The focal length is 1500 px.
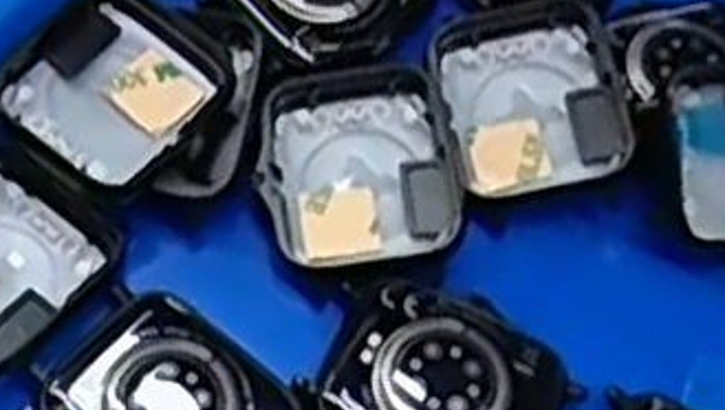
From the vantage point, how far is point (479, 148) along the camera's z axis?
0.310 m

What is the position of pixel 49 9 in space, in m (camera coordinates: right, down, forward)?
(-0.061, -0.038, 0.289)

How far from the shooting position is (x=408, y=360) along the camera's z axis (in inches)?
10.74

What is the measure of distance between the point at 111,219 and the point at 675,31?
127 mm

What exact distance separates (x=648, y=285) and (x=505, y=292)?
0.100 ft

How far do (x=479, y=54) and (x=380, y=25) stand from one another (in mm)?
21

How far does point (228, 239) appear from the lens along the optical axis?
288 mm

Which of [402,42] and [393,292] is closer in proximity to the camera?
[393,292]

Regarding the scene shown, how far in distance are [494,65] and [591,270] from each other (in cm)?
4.8

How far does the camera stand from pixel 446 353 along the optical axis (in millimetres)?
274

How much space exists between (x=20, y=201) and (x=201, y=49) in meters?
0.048

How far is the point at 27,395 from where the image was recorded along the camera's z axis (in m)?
0.262

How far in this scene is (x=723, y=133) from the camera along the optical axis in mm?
310

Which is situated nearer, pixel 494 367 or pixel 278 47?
pixel 494 367

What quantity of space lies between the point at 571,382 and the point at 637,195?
0.144ft

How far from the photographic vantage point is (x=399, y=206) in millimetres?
297

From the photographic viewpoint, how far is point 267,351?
287 mm

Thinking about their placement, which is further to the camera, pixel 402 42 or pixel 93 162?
pixel 402 42

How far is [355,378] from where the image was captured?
27.5cm

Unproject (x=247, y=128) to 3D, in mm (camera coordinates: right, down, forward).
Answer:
(-22, -15, 293)

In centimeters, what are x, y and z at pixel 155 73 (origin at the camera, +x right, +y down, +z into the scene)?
(-4.1, -2.6, 29.6)
